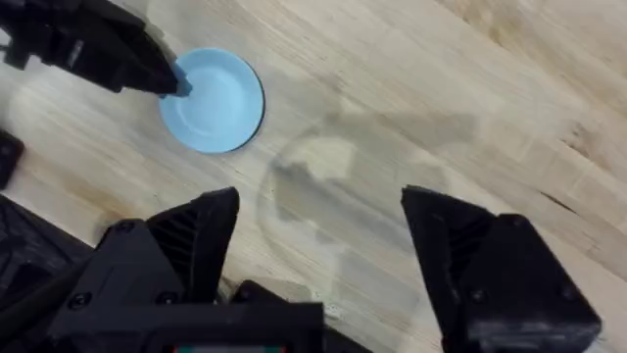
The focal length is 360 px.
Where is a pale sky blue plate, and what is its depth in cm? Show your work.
Location: (212, 118)
Opposite edges: (195, 149), (233, 54)
Size in pixels = √((233 − 195)² + (149 − 54)²) = 102 px
Real size ≈ 11.4 cm
Depth = focal length × real size / size in pixels = 360 × 11.4 / 102 = 40.2 cm
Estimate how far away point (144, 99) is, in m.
0.40
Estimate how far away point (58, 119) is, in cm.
40.8
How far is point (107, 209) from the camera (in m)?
0.42
